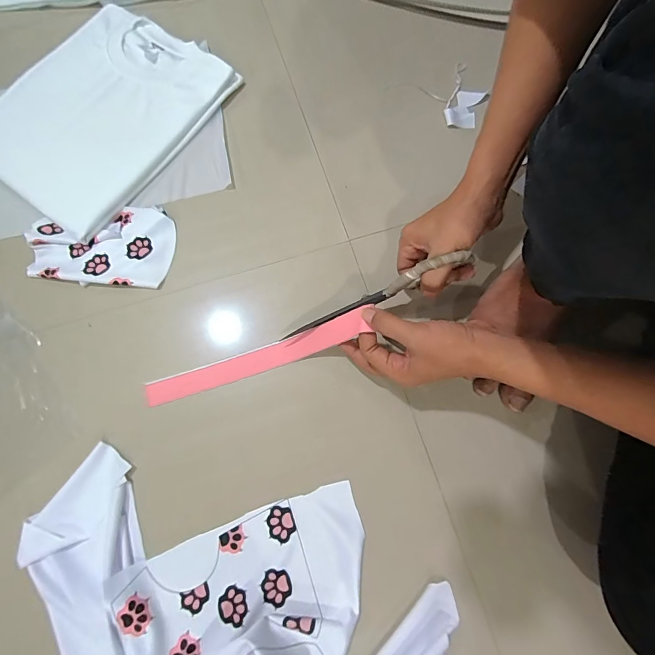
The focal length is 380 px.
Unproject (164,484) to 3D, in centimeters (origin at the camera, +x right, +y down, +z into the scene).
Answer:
(-19.7, 18.5, 45.8)

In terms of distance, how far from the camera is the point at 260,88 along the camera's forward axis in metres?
0.61

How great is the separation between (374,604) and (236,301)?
0.38 meters

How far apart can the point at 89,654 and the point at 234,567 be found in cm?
17.0

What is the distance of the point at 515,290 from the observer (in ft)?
1.56

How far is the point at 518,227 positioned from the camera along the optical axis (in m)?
0.52

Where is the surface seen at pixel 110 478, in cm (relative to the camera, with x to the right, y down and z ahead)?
(-25.8, 17.7, 44.9)

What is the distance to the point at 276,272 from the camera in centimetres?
52.8

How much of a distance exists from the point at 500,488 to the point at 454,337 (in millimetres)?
214

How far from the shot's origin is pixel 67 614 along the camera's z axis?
421 mm

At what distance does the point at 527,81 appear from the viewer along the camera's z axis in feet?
1.17

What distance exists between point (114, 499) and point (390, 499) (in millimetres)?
320

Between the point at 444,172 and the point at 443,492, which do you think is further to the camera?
the point at 444,172

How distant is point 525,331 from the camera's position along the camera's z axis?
1.502ft

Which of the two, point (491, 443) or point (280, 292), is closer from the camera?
point (491, 443)

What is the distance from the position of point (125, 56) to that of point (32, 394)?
55.4 cm

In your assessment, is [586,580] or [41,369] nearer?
[586,580]

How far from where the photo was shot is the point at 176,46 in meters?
0.60

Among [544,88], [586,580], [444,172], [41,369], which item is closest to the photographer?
[544,88]

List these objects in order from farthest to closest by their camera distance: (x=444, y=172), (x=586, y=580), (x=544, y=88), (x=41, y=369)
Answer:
1. (x=444, y=172)
2. (x=41, y=369)
3. (x=586, y=580)
4. (x=544, y=88)

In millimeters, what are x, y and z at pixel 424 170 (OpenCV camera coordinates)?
(148, -242, 568)

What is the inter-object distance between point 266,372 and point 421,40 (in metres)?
0.64

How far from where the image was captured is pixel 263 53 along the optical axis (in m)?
0.62
